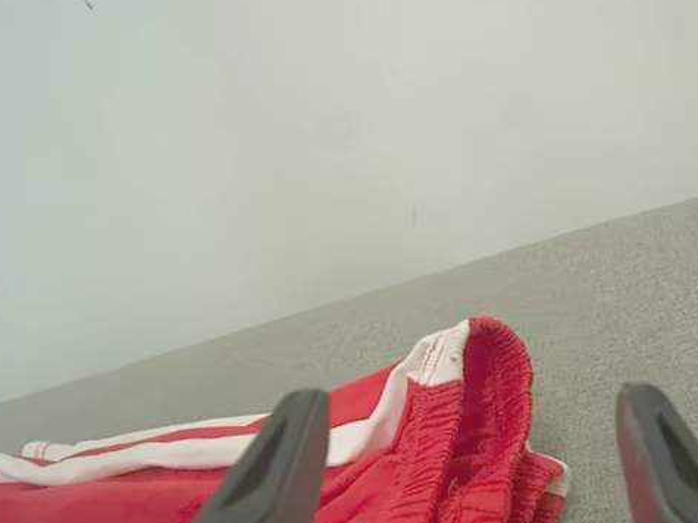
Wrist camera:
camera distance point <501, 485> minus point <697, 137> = -39.5 centimeters
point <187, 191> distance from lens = 71.6 centimeters
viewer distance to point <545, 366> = 31.8 centimeters
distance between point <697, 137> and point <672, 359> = 38.7 centimeters
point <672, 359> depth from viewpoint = 28.5 centimeters
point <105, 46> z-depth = 68.6 centimeters
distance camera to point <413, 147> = 65.9 centimeters
